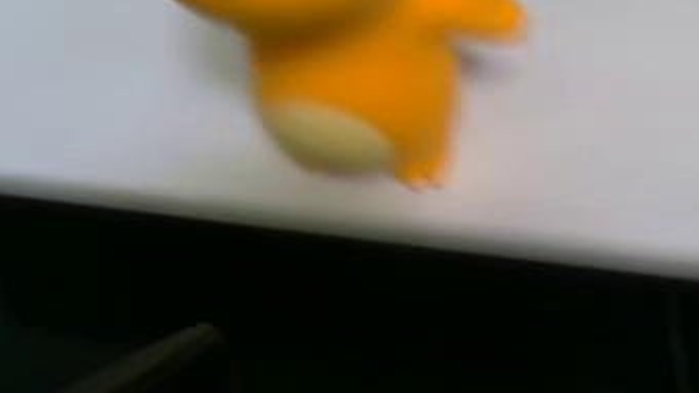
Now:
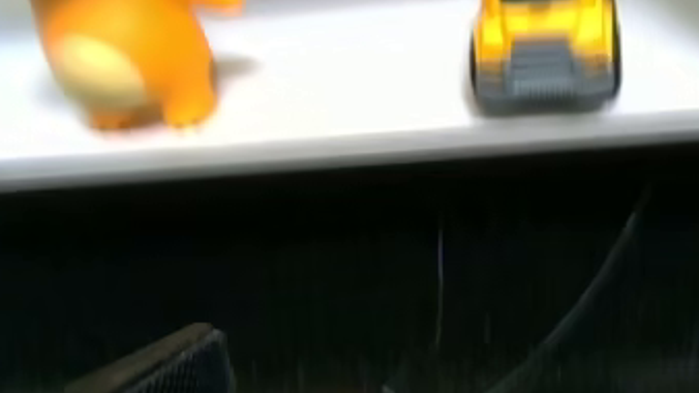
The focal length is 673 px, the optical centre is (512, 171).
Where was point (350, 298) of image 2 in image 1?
[555, 354]
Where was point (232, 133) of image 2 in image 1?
[477, 204]
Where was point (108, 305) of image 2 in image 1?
[266, 305]
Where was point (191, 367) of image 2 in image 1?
on the gripper
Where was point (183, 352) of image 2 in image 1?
on the gripper
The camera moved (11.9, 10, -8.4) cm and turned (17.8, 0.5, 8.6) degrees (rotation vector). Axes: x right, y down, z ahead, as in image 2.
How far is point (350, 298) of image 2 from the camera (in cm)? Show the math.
Same point in image 1: (555, 354)
Lens distortion: small
Without the rotation = (555, 354) rotated by (-17.8, -0.5, -8.6) degrees = (603, 597)
Disparity in y = 597 - 298 = 299 px
Pixels from centre = 597 - 171 = 426 px
Depth = (focal length * move down - pixels from centre * move ahead) / disparity = (673 * 10 - 426 * (-8.4)) / 299 = (6730 - (-3578.4)) / 299 = 10308.4 / 299 = 34.5 cm
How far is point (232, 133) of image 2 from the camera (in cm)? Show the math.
Same point in image 1: (477, 204)
Lens distortion: small
Without the rotation = (477, 204) rotated by (-17.8, -0.5, -8.6) degrees = (491, 429)
Disparity in y = 429 - 133 = 296 px
Pixels from centre = 429 - 171 = 258 px
Depth = (focal length * move down - pixels from centre * move ahead) / disparity = (673 * 10 - 258 * (-8.4)) / 296 = (6730 - (-2167.2)) / 296 = 8897.2 / 296 = 30.1 cm
